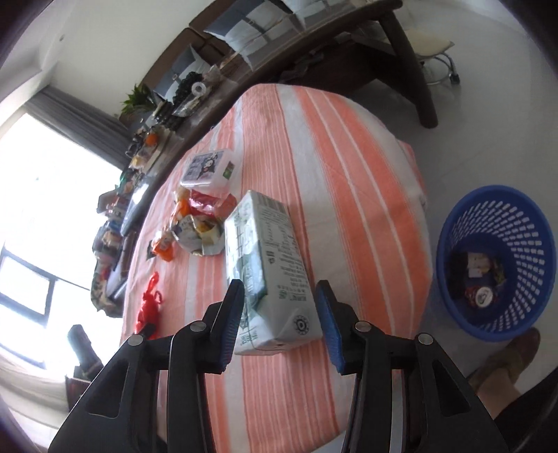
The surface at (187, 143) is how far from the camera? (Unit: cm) Somewhere near 52.0 centimeters.
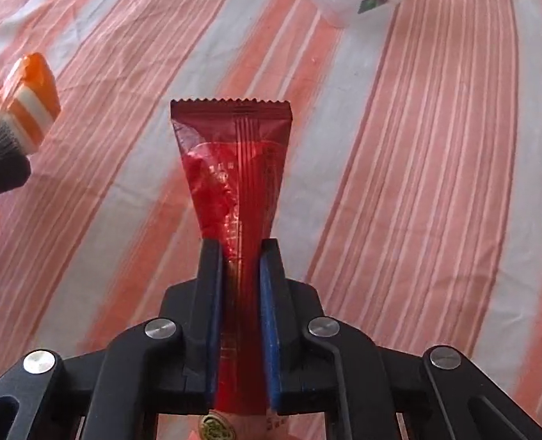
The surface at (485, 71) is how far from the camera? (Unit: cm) Somewhere near 18.7 centimeters.
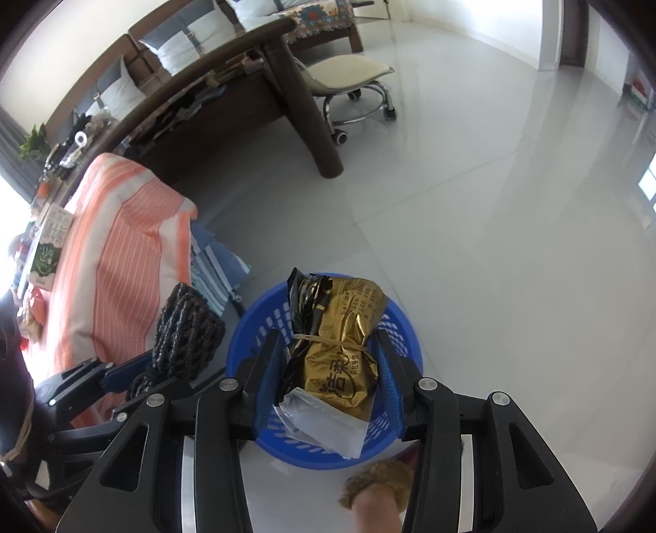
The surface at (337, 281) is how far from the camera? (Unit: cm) Somewhere near 11.9 centimeters.
